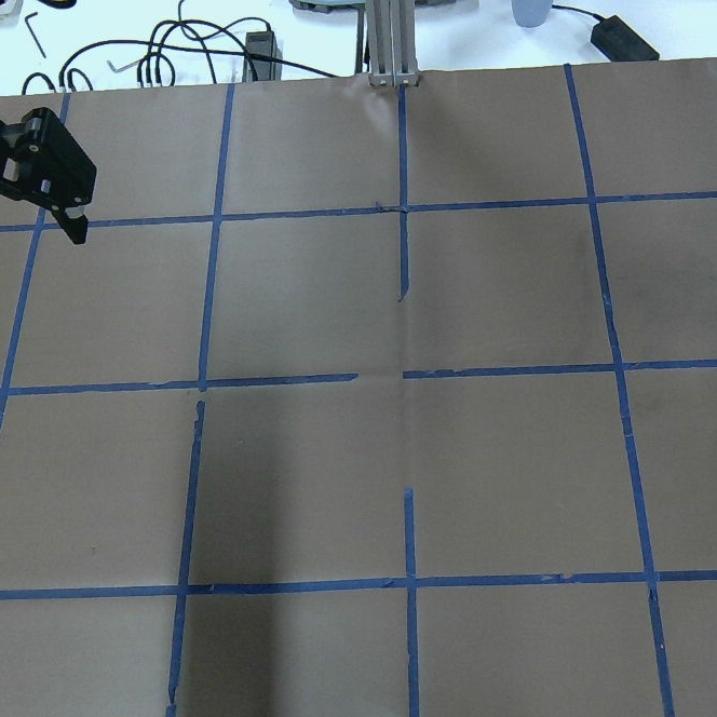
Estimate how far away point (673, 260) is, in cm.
92.6
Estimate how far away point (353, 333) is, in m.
0.910
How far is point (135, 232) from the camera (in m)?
0.990
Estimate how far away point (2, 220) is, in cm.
101.3
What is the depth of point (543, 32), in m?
1.204
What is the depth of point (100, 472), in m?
0.854
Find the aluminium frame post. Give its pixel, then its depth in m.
(392, 46), 1.003 m
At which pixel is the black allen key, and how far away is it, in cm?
(26, 21), 128.9 cm
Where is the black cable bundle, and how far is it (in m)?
(171, 36), 1.232 m
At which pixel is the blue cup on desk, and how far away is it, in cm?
(530, 13), 118.8 cm
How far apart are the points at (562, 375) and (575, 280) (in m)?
0.133
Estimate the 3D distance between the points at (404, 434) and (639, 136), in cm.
52.2
